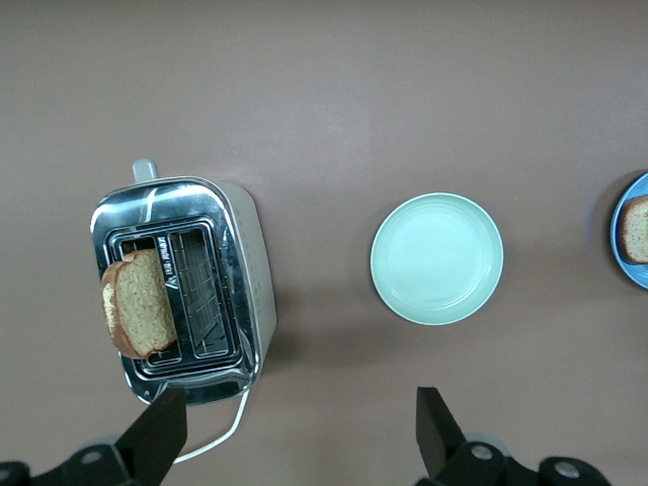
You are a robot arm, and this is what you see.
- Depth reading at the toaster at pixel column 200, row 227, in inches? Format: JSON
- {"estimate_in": 16.0}
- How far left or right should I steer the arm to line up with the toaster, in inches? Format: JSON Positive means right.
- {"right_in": -4.8}
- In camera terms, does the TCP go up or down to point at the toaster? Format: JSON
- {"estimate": "up"}
